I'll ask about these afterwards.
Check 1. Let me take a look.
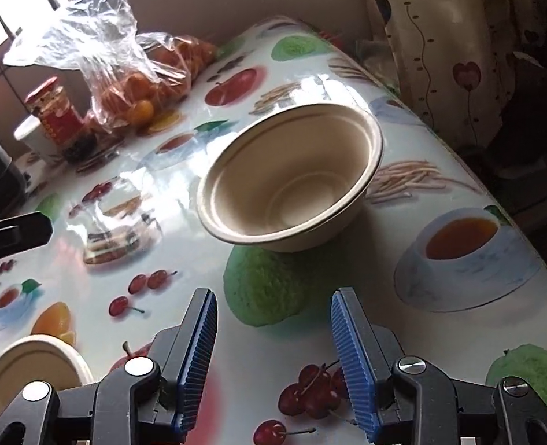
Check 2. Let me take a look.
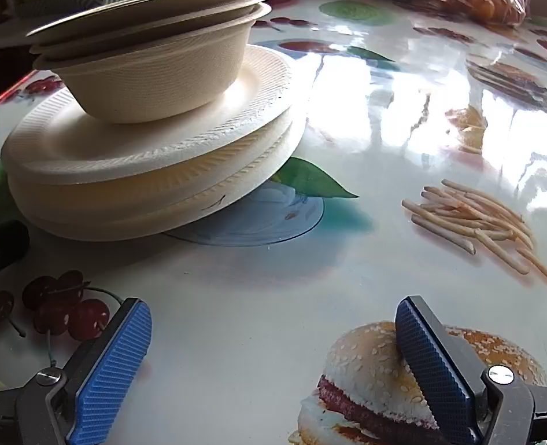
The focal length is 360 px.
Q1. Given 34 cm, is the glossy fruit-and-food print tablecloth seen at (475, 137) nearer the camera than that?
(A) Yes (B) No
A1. A

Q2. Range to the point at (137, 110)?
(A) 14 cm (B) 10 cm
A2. A

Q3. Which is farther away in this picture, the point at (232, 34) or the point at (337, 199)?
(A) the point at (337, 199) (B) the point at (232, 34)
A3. A

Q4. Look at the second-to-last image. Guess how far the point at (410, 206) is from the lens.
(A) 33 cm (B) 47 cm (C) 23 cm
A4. C

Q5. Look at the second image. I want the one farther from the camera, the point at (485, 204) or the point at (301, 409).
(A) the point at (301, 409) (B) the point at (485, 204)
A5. B

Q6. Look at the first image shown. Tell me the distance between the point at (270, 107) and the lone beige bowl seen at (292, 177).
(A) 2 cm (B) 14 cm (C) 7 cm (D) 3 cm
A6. B

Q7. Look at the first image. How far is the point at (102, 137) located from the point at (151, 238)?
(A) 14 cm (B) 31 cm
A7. B

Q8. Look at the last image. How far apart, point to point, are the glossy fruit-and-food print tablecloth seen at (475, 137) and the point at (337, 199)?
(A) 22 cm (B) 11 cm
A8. B

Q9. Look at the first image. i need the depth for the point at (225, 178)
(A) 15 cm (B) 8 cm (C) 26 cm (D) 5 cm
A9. C

